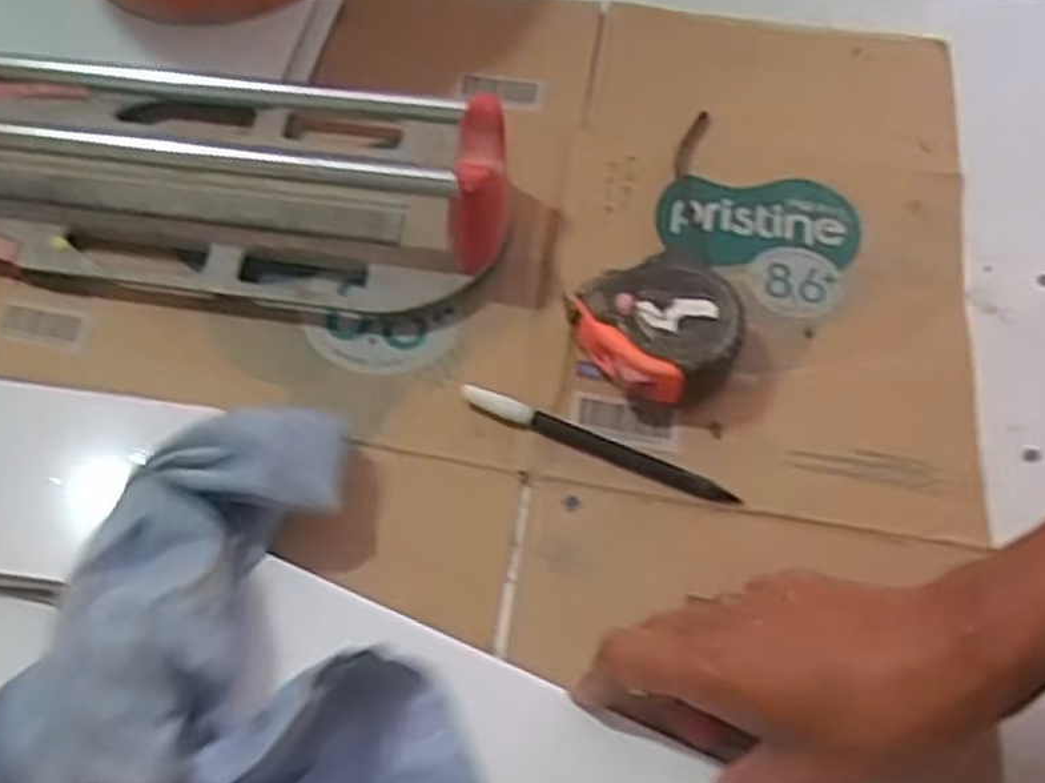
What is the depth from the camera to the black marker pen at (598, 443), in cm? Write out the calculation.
Edges: (461, 394), (741, 502)
Physical span across the view ≈ 15.6 cm
Span in pixels = √((741 - 461)² + (502 - 394)²) = 300 px
Focal length ≈ 980 px
Depth = focal length × physical span / span in pixels = 980 × 15.6 / 300 = 51.0 cm
